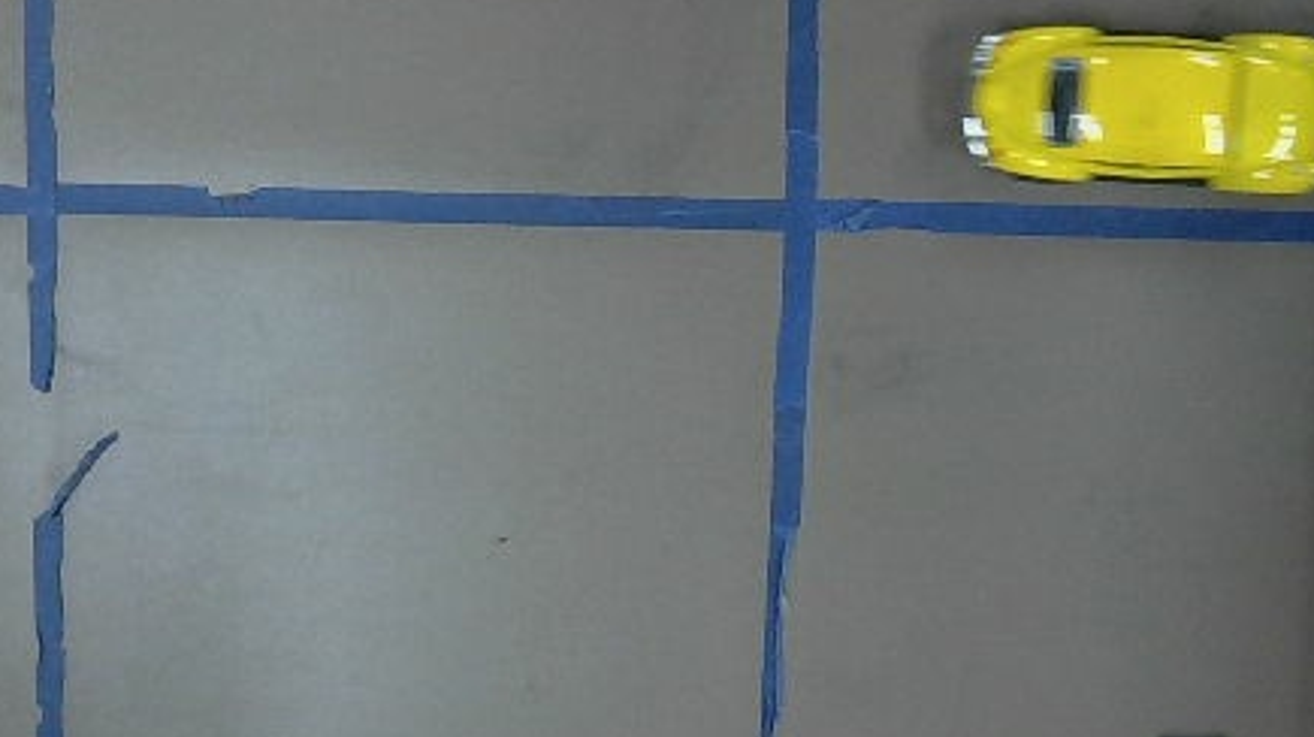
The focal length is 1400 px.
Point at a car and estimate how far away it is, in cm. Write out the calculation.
Location: (1073, 104)
Edge pixels: (1153, 179), (1159, 37)
Apparent span = sqrt((1159 - 1153)^2 + (179 - 37)^2) = 142 px
True span: about 4.3 cm
Distance from the camera = focal length * true span / apparent span = 1400 * 4.3 / 142 = 42.4 cm
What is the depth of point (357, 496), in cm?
46.2
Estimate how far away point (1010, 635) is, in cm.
46.0
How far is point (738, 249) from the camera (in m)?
0.449
